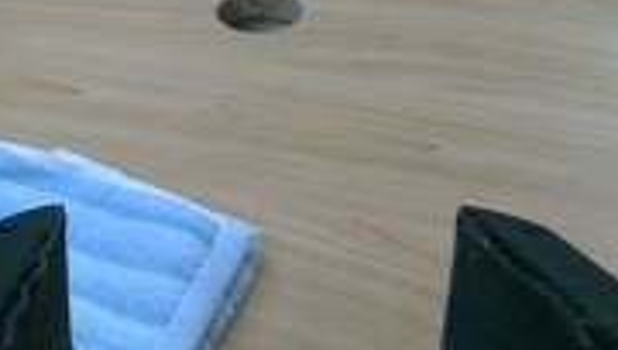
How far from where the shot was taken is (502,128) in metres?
0.357

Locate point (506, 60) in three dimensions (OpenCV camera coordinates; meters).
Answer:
(0.098, -0.058, 0.401)

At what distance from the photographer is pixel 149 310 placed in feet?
0.804

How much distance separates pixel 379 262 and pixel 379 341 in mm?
37

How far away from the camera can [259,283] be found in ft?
0.920

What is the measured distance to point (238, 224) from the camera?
277mm

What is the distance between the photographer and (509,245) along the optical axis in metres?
0.089

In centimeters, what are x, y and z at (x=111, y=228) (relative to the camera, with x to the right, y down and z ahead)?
(-7.3, 2.0, 26.9)

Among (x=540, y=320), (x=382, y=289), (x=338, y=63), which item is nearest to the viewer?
(x=540, y=320)

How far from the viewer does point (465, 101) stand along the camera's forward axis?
1.223 ft

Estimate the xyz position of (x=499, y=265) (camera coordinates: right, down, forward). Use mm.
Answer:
(21, 10, 87)

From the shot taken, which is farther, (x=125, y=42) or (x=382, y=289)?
(x=125, y=42)

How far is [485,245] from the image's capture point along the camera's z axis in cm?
9.1

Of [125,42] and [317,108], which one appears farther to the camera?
[125,42]

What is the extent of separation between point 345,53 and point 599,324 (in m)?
0.338

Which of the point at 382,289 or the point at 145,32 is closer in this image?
the point at 382,289

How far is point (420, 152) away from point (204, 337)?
14.2cm

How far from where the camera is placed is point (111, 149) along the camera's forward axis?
0.336 meters

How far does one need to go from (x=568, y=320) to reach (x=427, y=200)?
0.245 metres

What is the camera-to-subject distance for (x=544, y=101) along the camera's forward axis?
37.4 centimetres

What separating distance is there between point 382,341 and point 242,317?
5.0 cm

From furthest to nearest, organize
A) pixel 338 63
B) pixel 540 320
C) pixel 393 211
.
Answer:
pixel 338 63 → pixel 393 211 → pixel 540 320

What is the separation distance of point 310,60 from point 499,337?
0.321 metres
